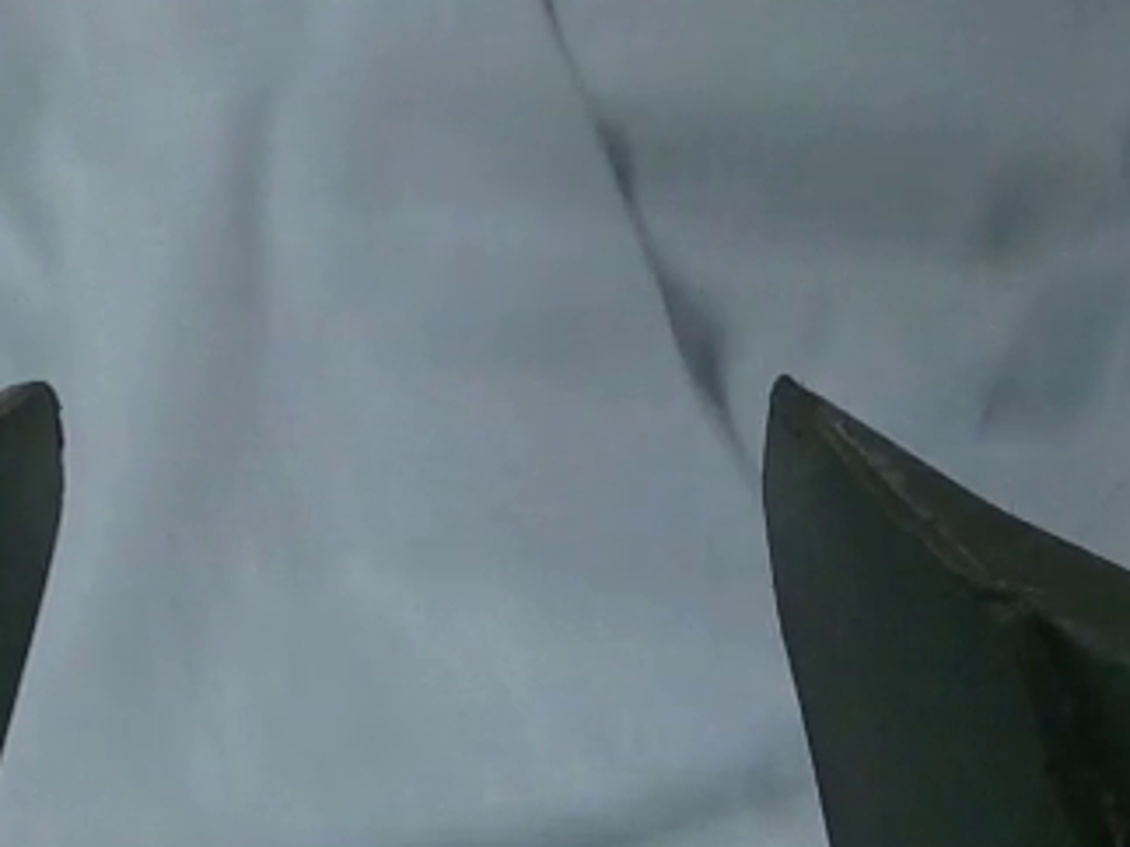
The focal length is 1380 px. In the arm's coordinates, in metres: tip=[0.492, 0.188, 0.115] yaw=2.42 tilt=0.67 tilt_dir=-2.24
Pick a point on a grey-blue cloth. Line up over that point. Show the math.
Grey-blue cloth: pixel (407, 176)
Where the gripper would land: (454, 245)
Offset right in the image ≈ -0.008 m
Offset up in the image ≈ 0.013 m
Image right, in the arm's axes = (cos(yaw), sin(yaw)) = (cos(2.42), sin(2.42)) = (-0.751, 0.661)
Image up, in the arm's axes = (-sin(yaw), cos(yaw)) = (-0.661, -0.751)
Move = offset right * image right + offset up * image up = -0.008 * (-0.751, 0.661) + 0.013 * (-0.661, -0.751) = (-0.003, -0.015) m
Target = tip + move = (0.492, 0.188) + (-0.003, -0.015) = (0.489, 0.173) m
Distance to move = sqrt((-0.003)^2 + (-0.015)^2) = 0.015 m
Lined up already (within 0.02 m)? 0.015 < 0.02, so yes
